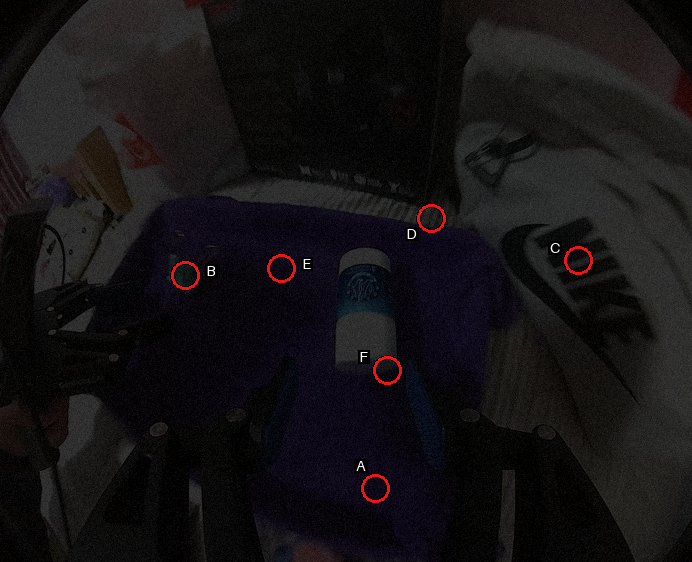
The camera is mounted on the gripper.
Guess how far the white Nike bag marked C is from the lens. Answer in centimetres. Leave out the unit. 11.0
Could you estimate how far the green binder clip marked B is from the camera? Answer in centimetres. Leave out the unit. 20.7
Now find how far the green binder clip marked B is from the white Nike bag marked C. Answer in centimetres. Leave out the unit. 29.0
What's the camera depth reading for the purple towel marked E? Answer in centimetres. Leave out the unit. 21.7
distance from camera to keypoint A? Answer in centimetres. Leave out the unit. 12.3
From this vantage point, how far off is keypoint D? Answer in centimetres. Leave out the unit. 24.3
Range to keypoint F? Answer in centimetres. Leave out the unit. 14.8
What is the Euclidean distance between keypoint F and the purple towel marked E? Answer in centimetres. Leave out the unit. 12.0
